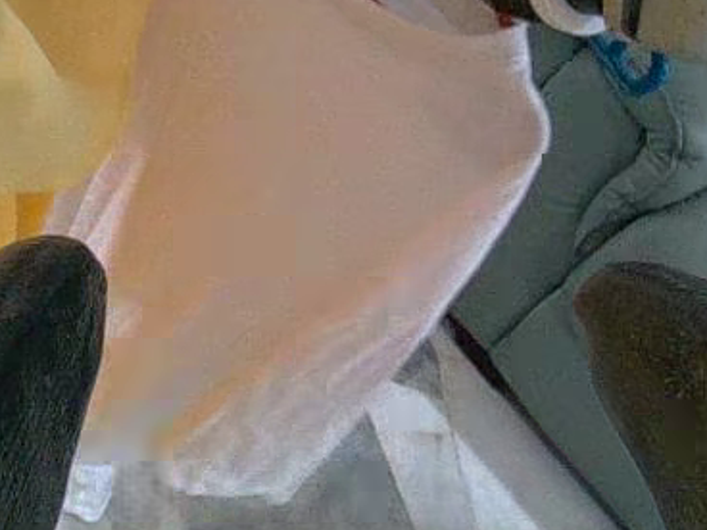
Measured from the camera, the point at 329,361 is 47.3 cm away.
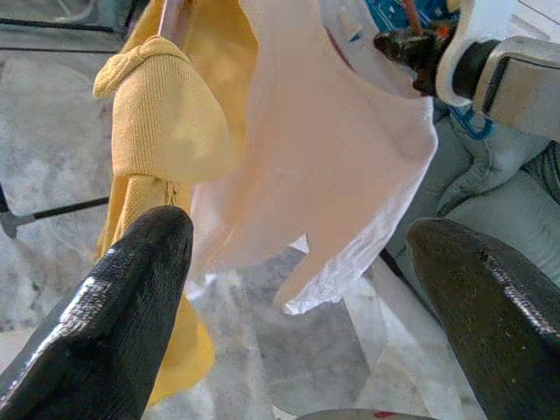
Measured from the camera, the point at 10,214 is 83.3 cm away.
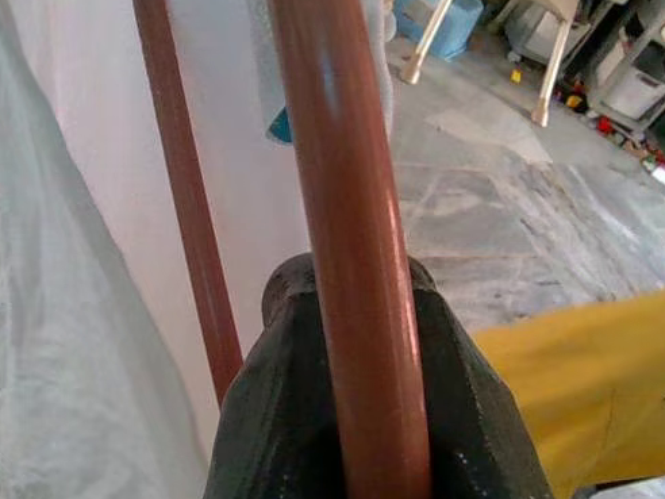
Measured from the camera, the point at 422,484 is 5.9 cm away.
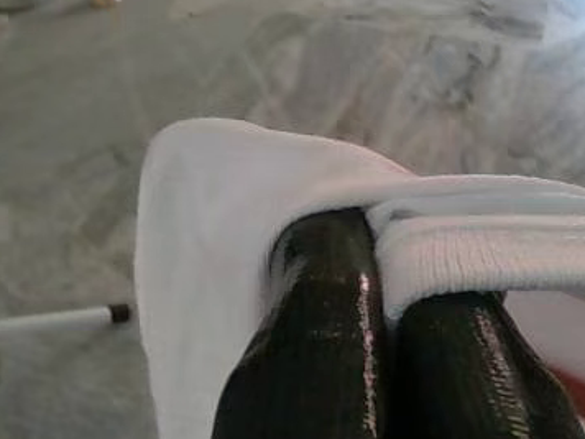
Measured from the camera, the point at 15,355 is 100.2 cm away.
